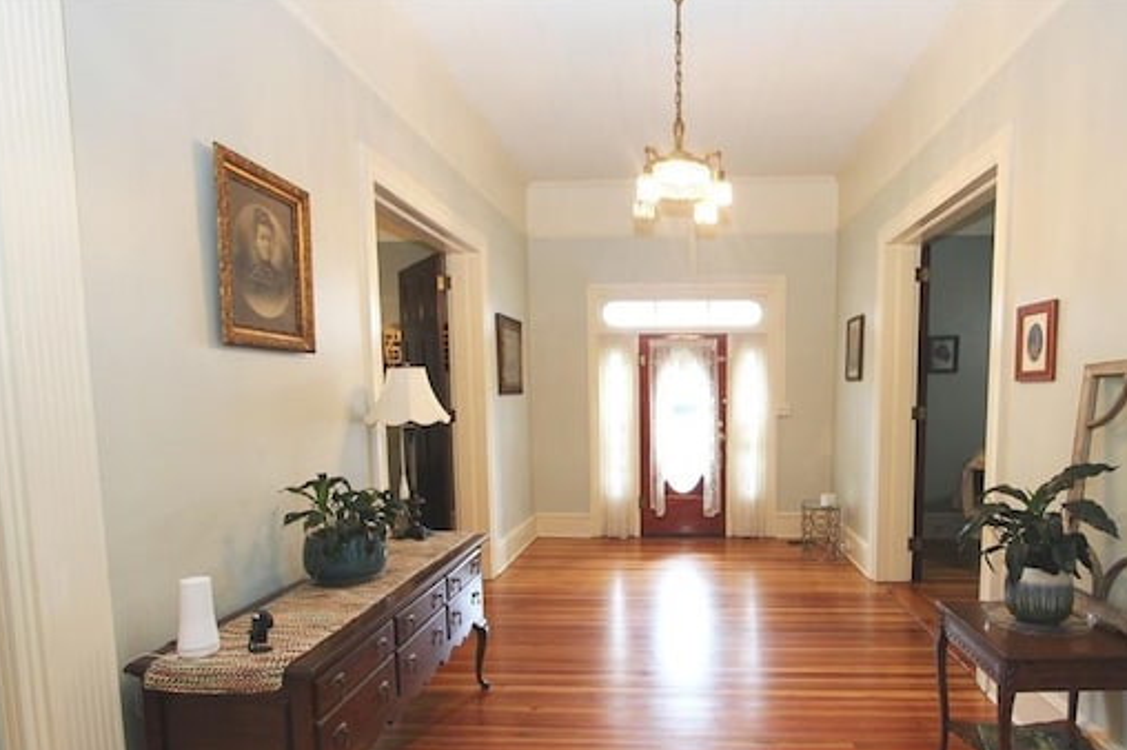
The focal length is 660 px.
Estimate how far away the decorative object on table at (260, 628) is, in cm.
170.1
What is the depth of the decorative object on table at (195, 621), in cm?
164.8
